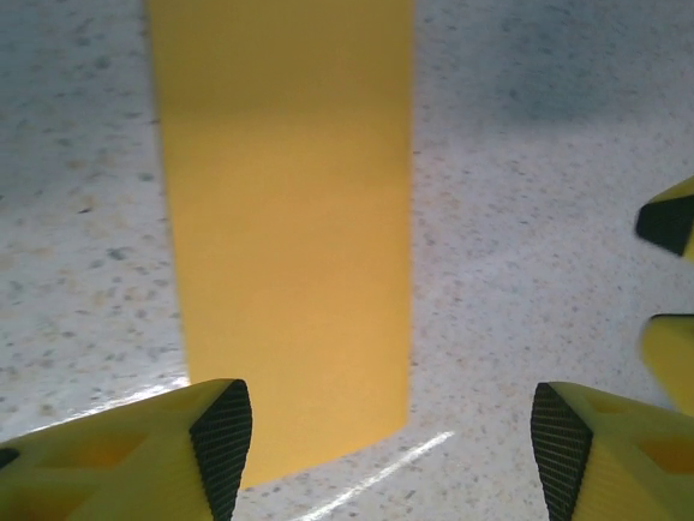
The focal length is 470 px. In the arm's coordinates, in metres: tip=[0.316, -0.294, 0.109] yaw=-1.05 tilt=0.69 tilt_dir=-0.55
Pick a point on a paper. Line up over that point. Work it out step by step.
Paper: pixel (283, 64)
Where the gripper would land: (237, 291)
Gap right in the picture ≈ 0.020 m
Gap up in the picture ≈ 0.082 m
Picture right, in the arm's axes = (cos(yaw), sin(yaw)) = (cos(-1.05), sin(-1.05)) = (0.498, -0.867)
Picture up, in the arm's axes = (-sin(yaw), cos(yaw)) = (0.867, 0.498)
Move = gap right * picture right + gap up * picture up = 0.020 * (0.498, -0.867) + 0.082 * (0.867, 0.498) = (0.081, 0.023) m
New position = tip + move = (0.316, -0.294) + (0.081, 0.023) = (0.397, -0.271) m
Distance to move = sqrt(0.081^2 + 0.023^2) = 0.084 m
Lined up before the move (within 0.02 m)? 0.084 >= 0.02, so no
